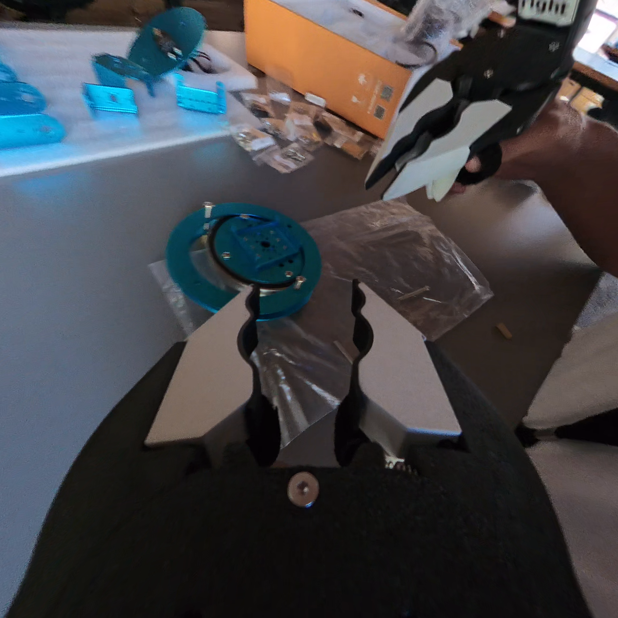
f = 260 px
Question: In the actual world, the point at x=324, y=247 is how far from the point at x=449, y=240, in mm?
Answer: 169

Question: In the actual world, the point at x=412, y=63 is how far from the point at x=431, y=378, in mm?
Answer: 605

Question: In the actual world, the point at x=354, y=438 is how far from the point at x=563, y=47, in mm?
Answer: 309

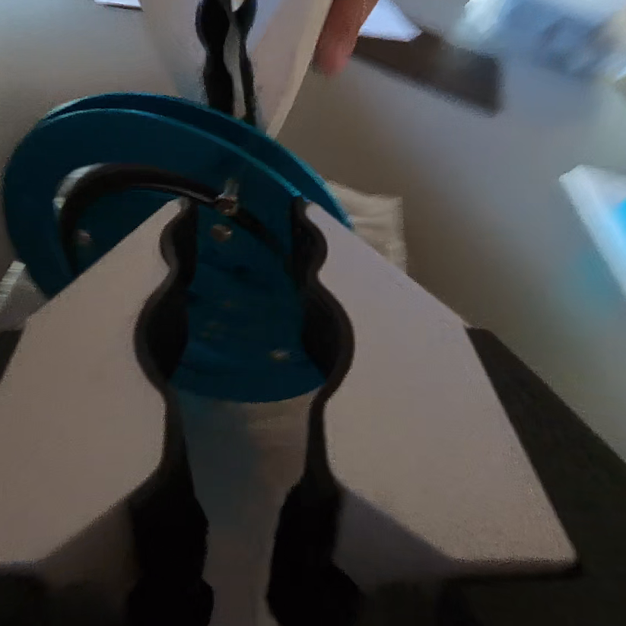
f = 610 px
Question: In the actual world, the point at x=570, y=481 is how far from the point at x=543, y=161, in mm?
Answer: 452

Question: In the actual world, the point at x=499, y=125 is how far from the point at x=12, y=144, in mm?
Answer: 372

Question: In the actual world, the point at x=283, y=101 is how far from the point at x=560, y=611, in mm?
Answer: 142

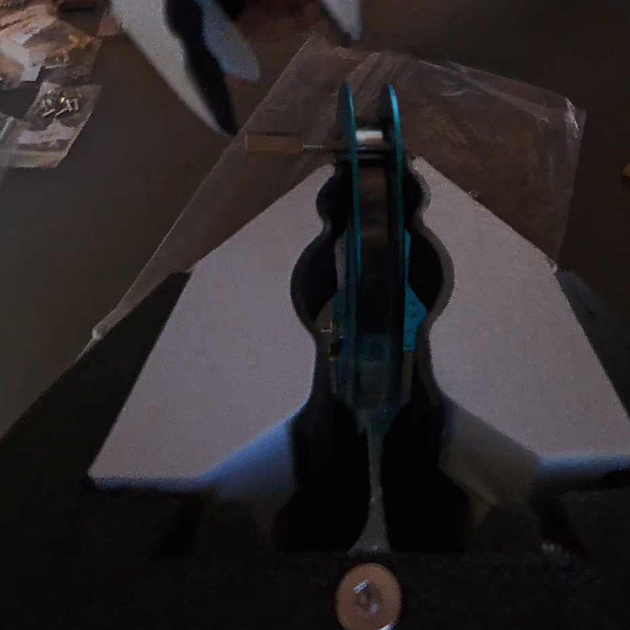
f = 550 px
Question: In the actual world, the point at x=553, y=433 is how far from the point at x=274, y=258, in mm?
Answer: 54

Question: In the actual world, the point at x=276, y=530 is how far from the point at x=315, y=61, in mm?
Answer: 249

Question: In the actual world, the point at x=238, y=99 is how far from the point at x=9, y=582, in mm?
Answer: 288

